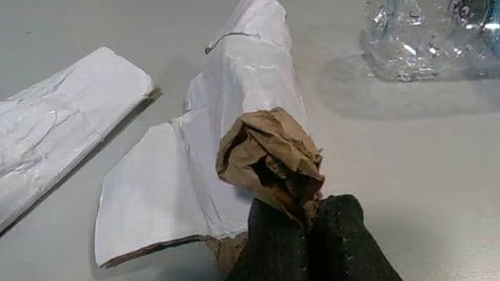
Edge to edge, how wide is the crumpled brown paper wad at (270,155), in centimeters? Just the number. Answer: 2.2
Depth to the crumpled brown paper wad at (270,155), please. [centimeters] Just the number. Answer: 8.1
